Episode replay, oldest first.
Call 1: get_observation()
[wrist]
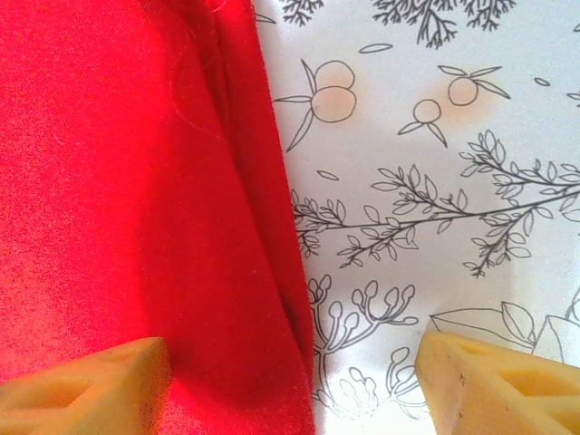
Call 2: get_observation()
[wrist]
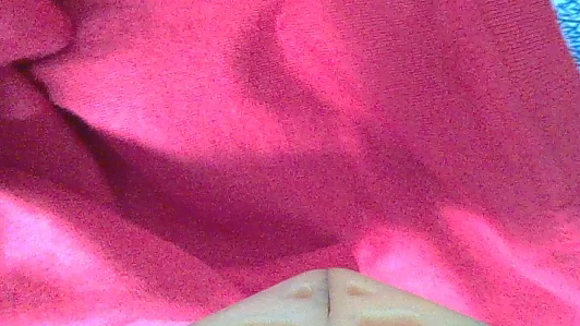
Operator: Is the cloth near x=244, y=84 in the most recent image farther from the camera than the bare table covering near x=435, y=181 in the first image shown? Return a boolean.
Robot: true
